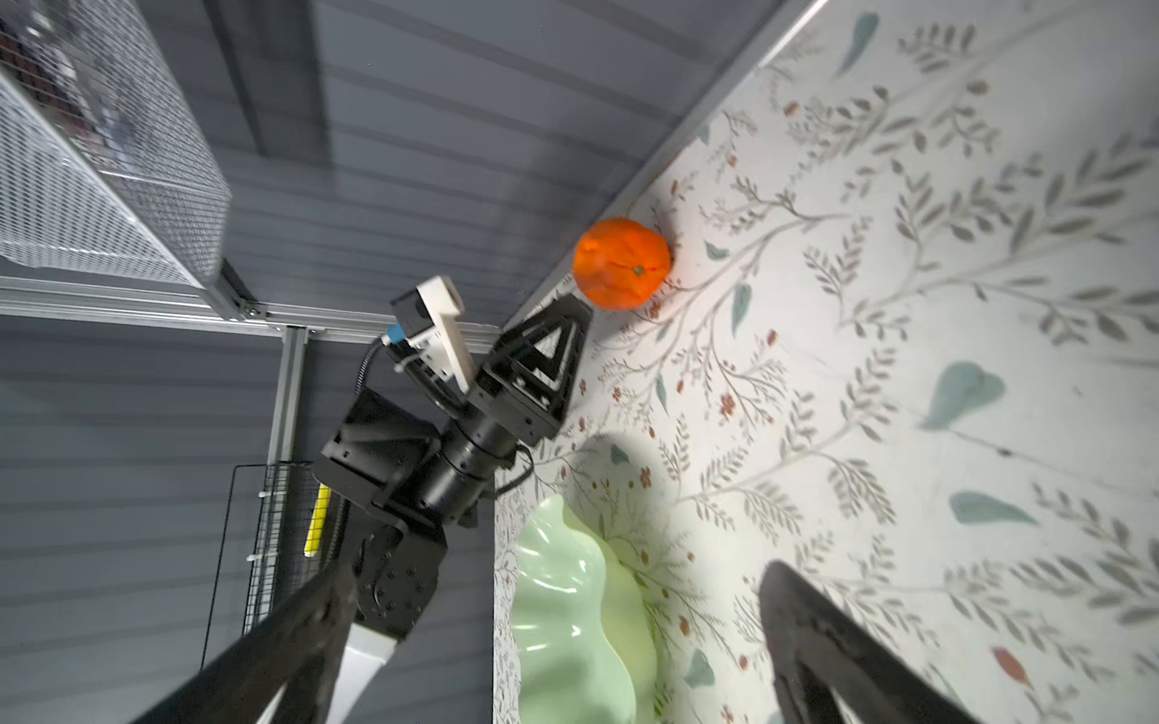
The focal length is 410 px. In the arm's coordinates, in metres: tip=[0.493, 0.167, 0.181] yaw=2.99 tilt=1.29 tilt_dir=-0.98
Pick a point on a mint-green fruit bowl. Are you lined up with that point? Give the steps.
Mint-green fruit bowl: at (585, 644)
Spot straight below the gripper: (952, 546)
Offset right in the image ~ -0.324 m
Offset up in the image ~ -0.112 m
Image right, in the arm's axes = (cos(yaw), sin(yaw)) = (cos(2.99), sin(2.99)) = (-0.989, 0.151)
Image up, in the arm's axes = (-sin(yaw), cos(yaw)) = (-0.151, -0.989)
Move = offset right * image right + offset up * image up = -0.324 * (-0.989, 0.151) + (-0.112) * (-0.151, -0.989) = (0.337, 0.062) m
Target = tip + move = (0.493, 0.167) + (0.337, 0.062) = (0.830, 0.229) m
Length of the move = sqrt(0.337**2 + 0.062**2) = 0.343 m
Lined up (within 0.02 m)? 0.343 >= 0.02, so no
